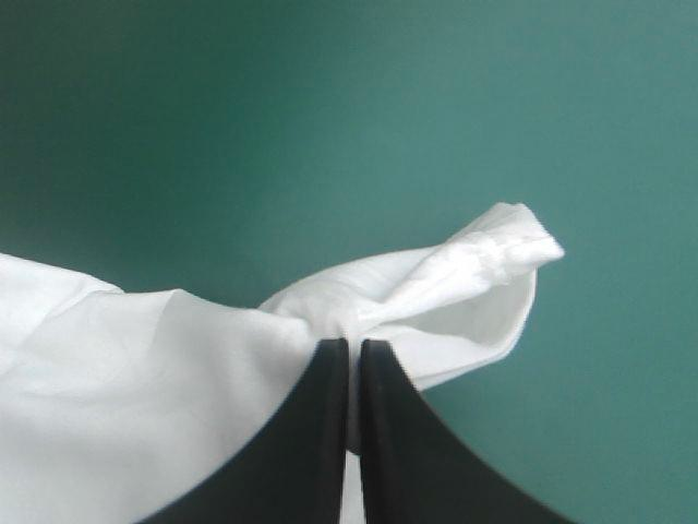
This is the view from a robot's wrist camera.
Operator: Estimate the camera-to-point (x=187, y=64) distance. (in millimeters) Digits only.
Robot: 257
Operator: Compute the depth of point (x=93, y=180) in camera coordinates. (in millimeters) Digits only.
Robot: 244
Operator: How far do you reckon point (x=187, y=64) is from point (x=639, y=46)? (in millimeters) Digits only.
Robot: 216
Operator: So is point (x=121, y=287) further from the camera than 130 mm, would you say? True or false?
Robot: true
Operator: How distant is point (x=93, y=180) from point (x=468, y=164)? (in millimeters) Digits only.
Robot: 170
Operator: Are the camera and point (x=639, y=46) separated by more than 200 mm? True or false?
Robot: true
